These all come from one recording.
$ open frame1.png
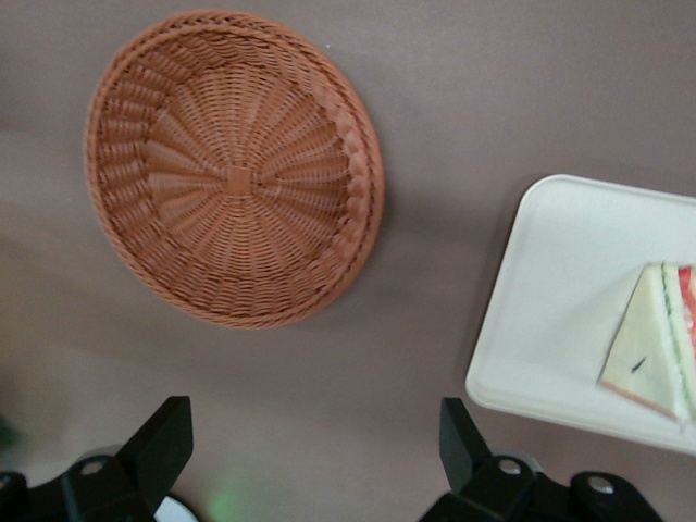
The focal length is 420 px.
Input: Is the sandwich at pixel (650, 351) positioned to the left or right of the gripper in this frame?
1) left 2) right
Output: 2) right
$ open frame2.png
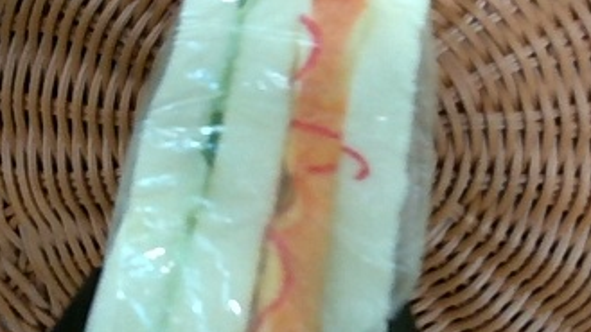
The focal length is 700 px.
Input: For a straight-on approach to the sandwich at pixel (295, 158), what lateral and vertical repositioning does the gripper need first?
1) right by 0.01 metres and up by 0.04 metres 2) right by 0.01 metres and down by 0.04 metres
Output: 1) right by 0.01 metres and up by 0.04 metres
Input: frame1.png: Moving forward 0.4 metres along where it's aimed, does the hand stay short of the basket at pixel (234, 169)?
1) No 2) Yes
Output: 1) No
